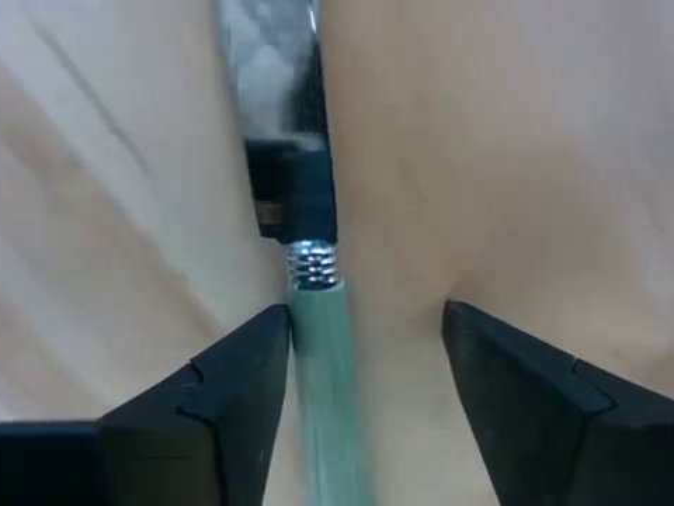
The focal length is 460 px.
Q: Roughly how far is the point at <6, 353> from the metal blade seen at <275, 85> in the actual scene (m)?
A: About 0.092 meters
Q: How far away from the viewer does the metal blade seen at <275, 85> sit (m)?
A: About 0.077 meters
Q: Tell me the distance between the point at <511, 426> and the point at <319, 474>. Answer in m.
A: About 0.049 meters
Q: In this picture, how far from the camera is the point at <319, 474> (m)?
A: About 0.106 meters
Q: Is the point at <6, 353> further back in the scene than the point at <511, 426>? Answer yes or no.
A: Yes
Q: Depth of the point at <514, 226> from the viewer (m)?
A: About 0.091 meters
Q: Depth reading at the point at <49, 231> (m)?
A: About 0.096 meters
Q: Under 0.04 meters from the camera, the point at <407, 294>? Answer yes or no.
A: No
